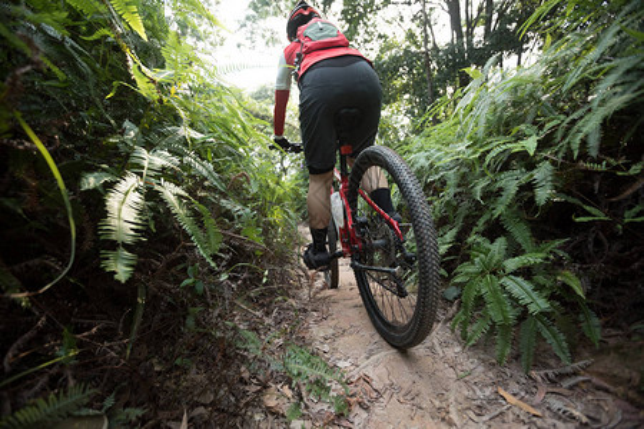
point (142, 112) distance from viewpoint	1.13 meters.
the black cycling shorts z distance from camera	1.31 meters.
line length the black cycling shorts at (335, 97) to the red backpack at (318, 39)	0.31 meters.
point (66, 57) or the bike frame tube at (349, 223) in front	Point (66, 57).
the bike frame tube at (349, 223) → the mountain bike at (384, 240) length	0.21 meters.
